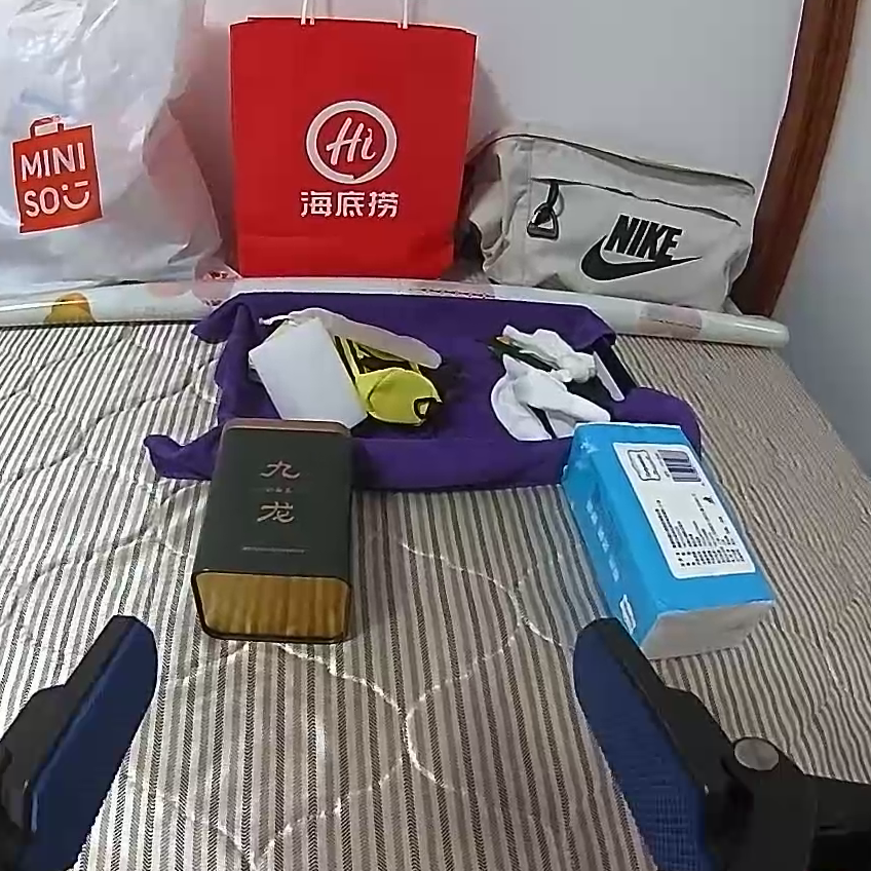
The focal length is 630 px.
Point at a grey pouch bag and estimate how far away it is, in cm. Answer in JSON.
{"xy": [612, 226], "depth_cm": 59.0}
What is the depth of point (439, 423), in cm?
48.3
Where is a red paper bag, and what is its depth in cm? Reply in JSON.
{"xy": [351, 149], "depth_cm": 54.9}
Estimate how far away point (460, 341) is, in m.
0.57
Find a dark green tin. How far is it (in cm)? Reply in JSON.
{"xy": [274, 530], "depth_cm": 31.8}
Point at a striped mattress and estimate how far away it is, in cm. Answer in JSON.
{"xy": [376, 728], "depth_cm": 30.6}
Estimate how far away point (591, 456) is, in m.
0.39
